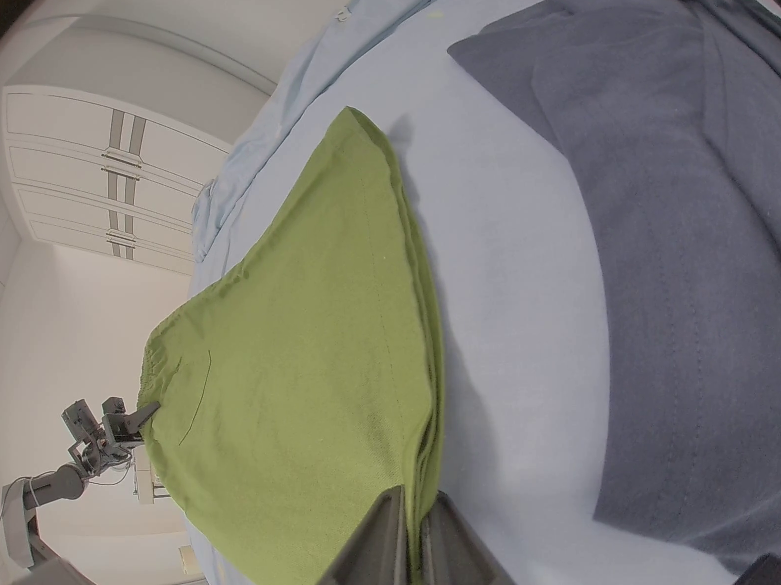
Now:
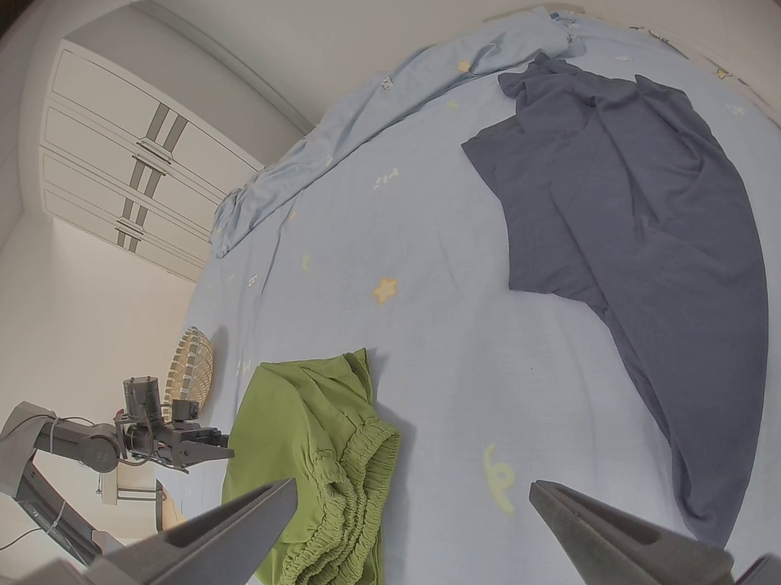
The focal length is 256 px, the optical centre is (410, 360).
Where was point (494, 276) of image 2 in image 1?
[555, 437]
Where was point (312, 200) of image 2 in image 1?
[260, 188]
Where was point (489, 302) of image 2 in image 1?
[526, 522]
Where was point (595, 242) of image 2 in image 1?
out of view
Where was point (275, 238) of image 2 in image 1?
[229, 244]
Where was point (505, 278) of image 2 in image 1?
[590, 457]
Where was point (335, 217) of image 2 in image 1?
[271, 213]
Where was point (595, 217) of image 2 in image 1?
out of view
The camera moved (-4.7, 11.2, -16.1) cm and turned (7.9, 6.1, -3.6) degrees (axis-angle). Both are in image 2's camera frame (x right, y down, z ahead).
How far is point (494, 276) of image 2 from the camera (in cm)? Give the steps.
In image 1: (555, 437)
Lens distortion: too large to triangulate
Estimated depth ≈ 22.7 cm
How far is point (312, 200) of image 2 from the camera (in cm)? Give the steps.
In image 1: (260, 188)
Lens distortion: too large to triangulate
Estimated depth ≈ 51.7 cm
